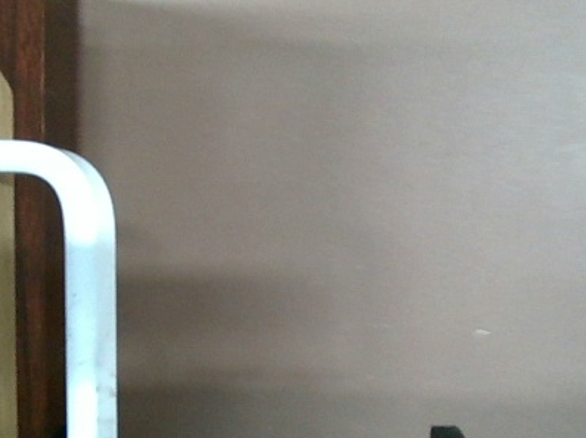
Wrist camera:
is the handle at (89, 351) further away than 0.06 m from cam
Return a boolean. true
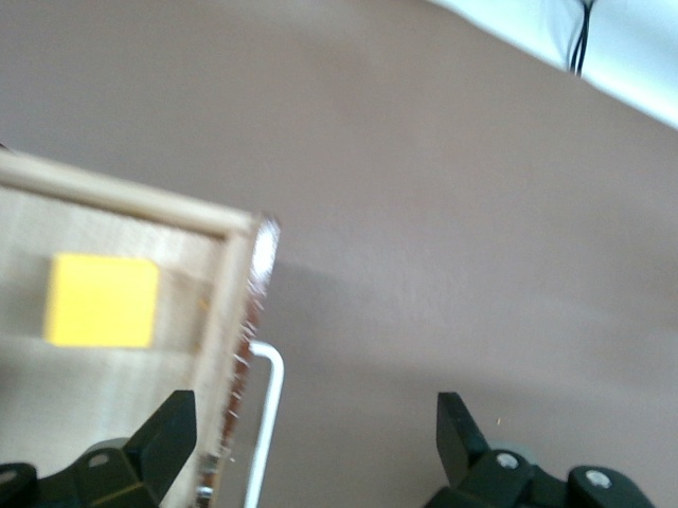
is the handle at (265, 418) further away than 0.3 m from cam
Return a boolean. true
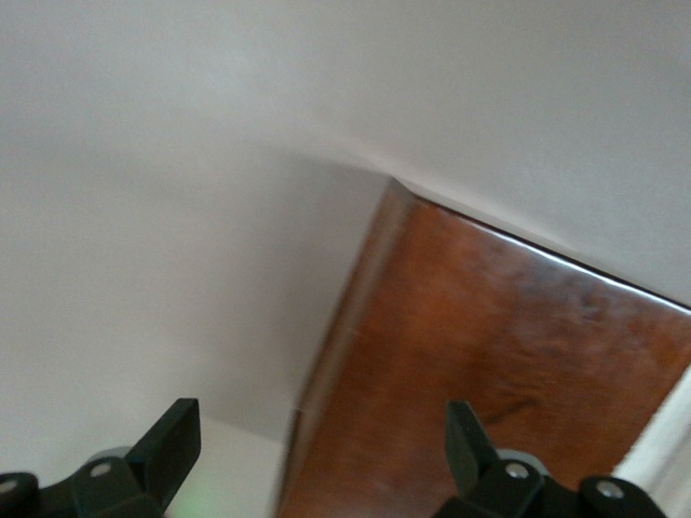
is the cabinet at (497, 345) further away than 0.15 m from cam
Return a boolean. true
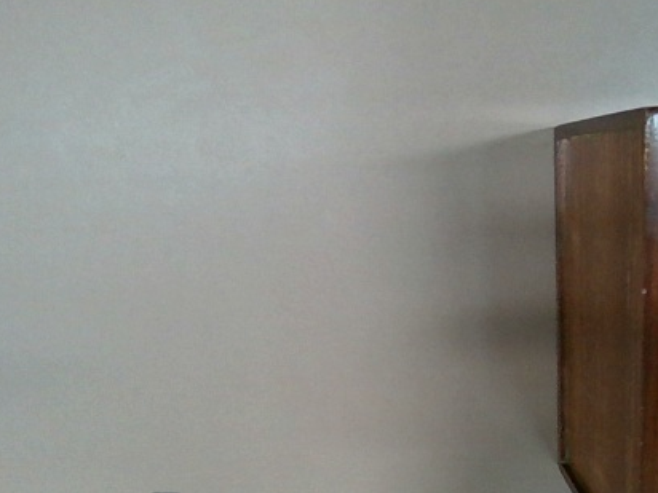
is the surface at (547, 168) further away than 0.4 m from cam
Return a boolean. true
